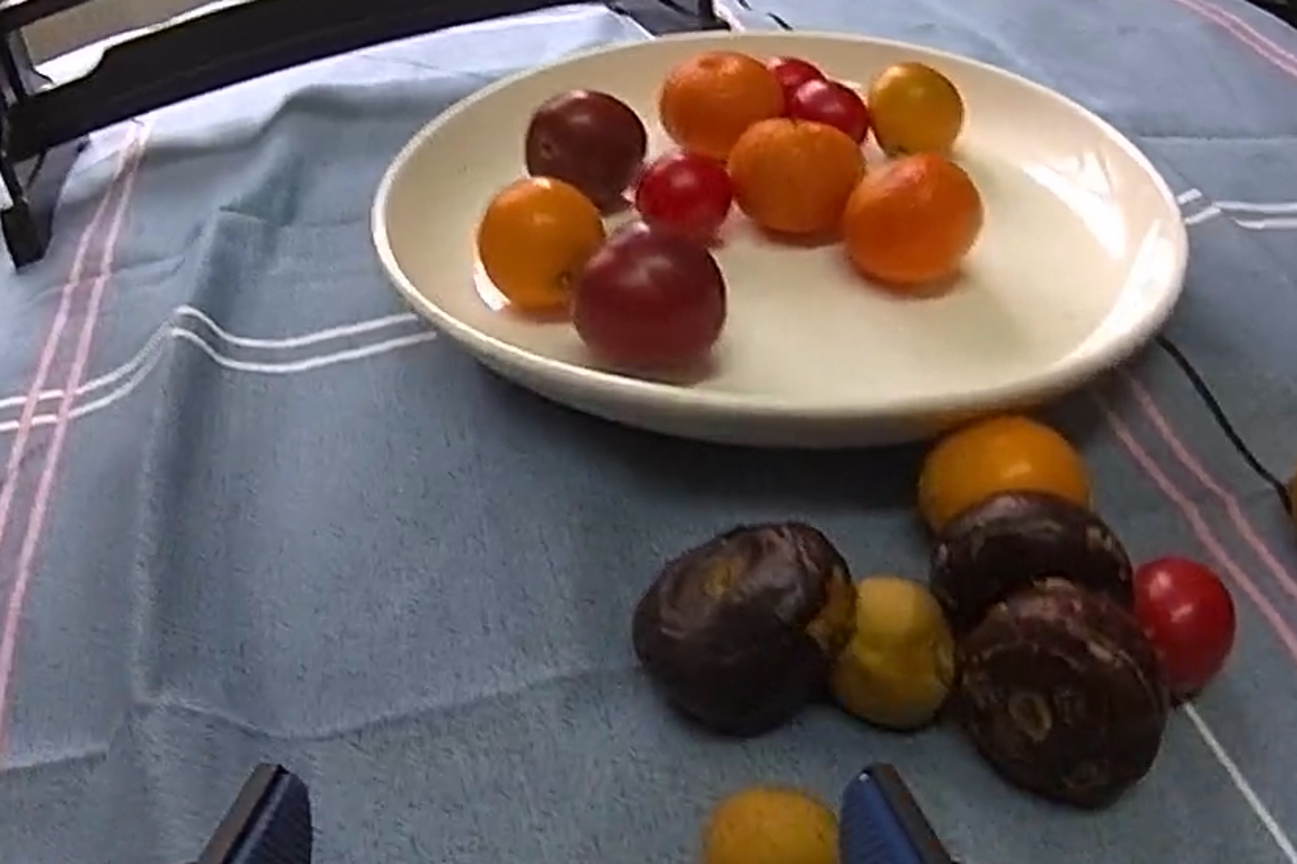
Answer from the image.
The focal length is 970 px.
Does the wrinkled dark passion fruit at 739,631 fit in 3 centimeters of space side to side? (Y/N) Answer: N
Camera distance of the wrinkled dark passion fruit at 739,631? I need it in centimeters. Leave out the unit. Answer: 16.9
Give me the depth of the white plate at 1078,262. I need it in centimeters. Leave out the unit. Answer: 26.7
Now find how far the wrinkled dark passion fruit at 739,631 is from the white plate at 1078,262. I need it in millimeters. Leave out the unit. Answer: 194
